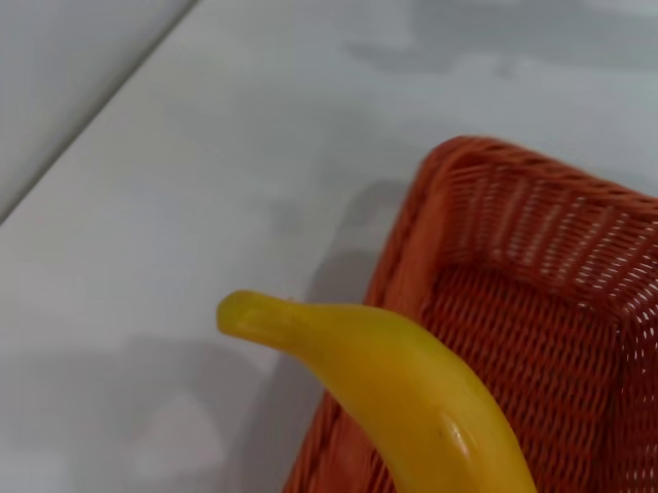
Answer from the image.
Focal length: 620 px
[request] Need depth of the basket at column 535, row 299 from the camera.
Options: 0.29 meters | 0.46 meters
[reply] 0.46 meters
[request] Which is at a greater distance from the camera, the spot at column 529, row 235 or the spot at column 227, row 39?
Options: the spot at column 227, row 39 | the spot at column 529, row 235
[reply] the spot at column 227, row 39
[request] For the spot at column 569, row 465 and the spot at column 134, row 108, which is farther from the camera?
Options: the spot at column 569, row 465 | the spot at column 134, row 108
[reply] the spot at column 134, row 108
